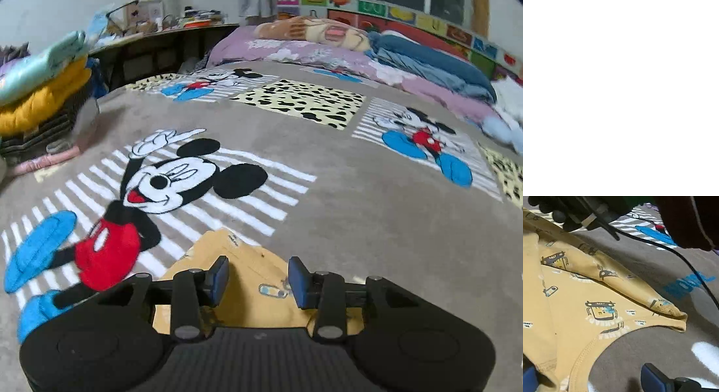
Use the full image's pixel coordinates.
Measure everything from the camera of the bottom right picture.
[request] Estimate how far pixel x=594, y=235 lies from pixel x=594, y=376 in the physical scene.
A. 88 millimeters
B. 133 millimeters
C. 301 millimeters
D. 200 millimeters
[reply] C
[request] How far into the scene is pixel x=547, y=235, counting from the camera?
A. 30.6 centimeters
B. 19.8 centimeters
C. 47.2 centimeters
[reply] A
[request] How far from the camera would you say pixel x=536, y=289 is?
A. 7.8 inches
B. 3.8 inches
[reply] A
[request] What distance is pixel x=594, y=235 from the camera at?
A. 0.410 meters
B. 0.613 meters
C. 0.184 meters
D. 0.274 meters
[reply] A
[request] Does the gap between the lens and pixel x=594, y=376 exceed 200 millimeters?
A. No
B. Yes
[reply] A
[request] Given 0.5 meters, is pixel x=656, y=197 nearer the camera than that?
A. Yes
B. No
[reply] A
